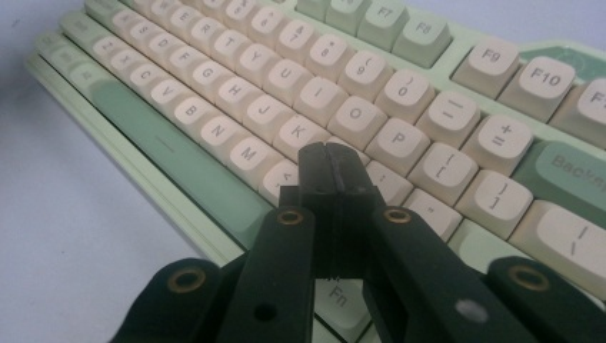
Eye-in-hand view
(1) How much further from the lens than the spot at (430, 109) is the pale bench at (65, 235) in millimeters? Roughly is fine. Write numbers in words.
Solution: Forty-two millimetres
(2) Work out how far the green space bar at (167, 146) is from the camera's viewpoint. Answer in millimeters. Roughly is fine. Write numbers in words.
Solution: One hundred thirty-two millimetres
(3) What is the depth value of the keyboard at (400, 136) in millimeters? Roughly is fine. Write numbers in words.
Solution: One hundred thirteen millimetres
(4) Farther one, the spot at (516, 146) or the spot at (140, 25)?
Solution: The spot at (140, 25)
(5) Kindly provide the distance between the green space bar at (167, 146) and the pale bench at (65, 235). Answer in millimeters. Roughly is fine. Write numbers in words.
Solution: Seventy-eight millimetres
(6) How far back from the lens is the spot at (153, 246) in millimeters? Roughly is fine. Write numbers in words.
Solution: One hundred forty-four millimetres
(7) I'd like the distance from the camera to the spot at (280, 53). Answer in millimeters. Roughly is fine. Write numbers in words.
Solution: One hundred forty-four millimetres
